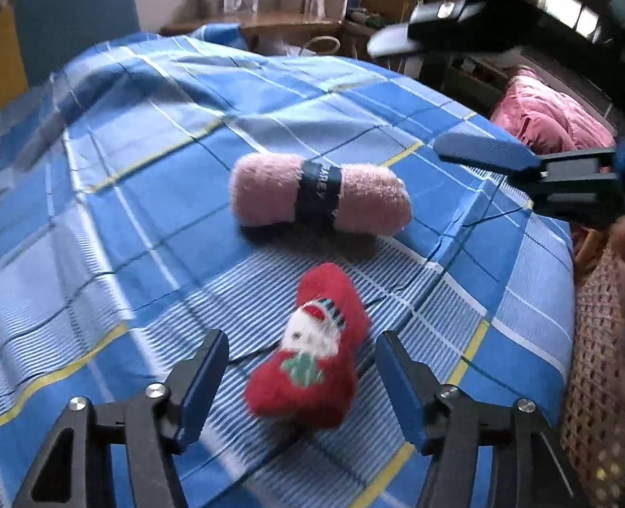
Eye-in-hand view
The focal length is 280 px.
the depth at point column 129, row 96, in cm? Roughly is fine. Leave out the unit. 30
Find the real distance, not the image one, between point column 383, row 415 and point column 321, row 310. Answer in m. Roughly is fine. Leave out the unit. 0.07
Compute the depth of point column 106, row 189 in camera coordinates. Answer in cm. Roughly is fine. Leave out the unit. 21
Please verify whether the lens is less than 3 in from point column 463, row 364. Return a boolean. False
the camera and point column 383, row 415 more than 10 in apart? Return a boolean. False
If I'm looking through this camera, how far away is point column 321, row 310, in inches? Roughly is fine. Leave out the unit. 5
